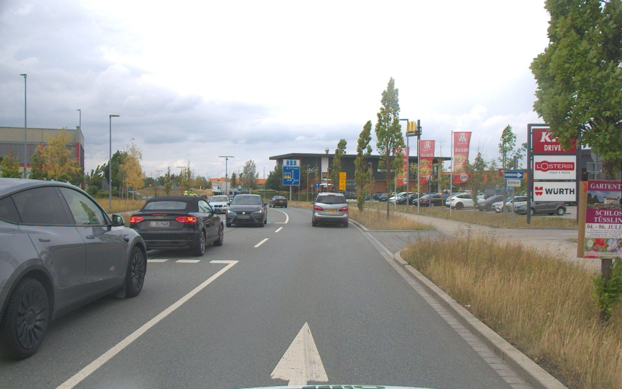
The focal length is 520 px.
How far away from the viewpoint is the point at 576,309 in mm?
6459

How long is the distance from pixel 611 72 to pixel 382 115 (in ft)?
70.9

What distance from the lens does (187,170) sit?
65276 mm

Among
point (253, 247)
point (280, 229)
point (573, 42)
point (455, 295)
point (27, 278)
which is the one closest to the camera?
point (27, 278)

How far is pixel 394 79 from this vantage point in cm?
2690

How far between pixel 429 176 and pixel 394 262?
38.7m

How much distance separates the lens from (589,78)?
559 centimetres

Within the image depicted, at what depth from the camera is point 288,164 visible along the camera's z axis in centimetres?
7486

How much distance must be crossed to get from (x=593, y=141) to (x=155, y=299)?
6.01m

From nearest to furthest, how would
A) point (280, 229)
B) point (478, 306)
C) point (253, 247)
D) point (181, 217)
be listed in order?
1. point (478, 306)
2. point (181, 217)
3. point (253, 247)
4. point (280, 229)

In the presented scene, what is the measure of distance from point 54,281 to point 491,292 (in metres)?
5.45

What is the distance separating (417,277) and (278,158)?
65.3 meters

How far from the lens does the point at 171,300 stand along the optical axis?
7448 millimetres

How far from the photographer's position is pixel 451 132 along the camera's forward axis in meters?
41.9

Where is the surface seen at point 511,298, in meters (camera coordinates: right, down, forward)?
(2.46, 1.29, 6.61)

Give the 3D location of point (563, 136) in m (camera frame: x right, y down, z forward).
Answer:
(2.91, -0.62, 6.15)

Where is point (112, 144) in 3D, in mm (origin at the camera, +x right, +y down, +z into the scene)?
(-15584, -3433, 39982)

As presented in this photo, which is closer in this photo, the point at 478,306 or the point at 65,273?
the point at 65,273

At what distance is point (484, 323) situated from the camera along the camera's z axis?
19.7 feet

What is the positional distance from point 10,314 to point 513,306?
5200 millimetres

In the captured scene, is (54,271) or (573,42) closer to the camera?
(54,271)

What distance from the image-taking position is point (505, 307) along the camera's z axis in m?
6.42

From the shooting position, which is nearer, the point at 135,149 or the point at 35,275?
the point at 35,275
